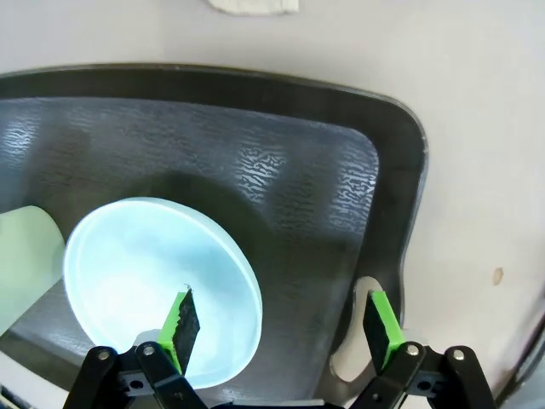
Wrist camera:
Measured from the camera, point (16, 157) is 189 mm away.
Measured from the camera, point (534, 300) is 192 mm away.
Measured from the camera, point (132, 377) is 86 mm away.
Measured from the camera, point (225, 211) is 187 mm away.
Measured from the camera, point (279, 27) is 157 mm away.
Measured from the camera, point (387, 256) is 168 mm away.
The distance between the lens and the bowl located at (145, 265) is 151 mm.
